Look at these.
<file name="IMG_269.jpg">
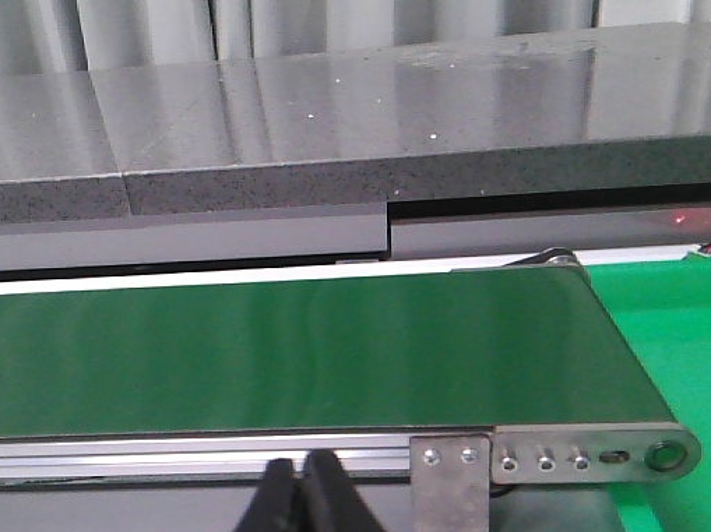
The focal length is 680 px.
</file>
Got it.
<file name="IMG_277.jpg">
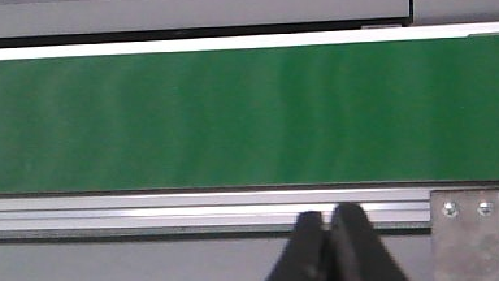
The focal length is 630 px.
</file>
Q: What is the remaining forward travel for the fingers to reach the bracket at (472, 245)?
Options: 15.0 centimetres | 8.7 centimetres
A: 15.0 centimetres
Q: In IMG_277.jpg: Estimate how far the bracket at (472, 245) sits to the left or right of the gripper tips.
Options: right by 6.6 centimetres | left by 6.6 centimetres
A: right by 6.6 centimetres
